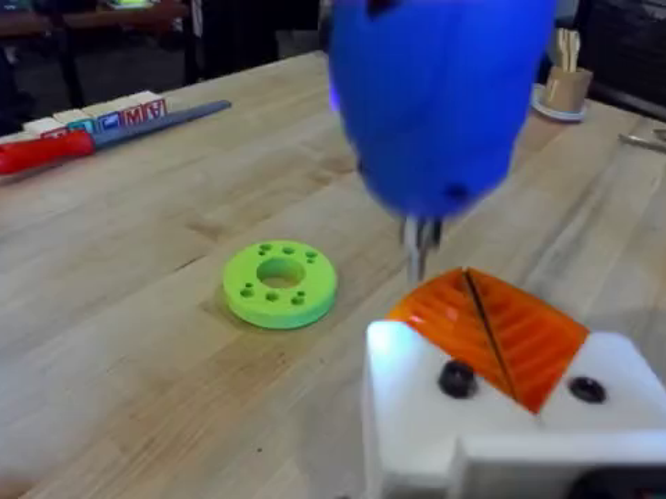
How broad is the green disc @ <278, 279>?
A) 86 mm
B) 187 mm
A

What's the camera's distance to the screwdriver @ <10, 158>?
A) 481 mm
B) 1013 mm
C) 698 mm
A

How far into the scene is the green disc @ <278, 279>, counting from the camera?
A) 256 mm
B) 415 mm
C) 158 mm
B

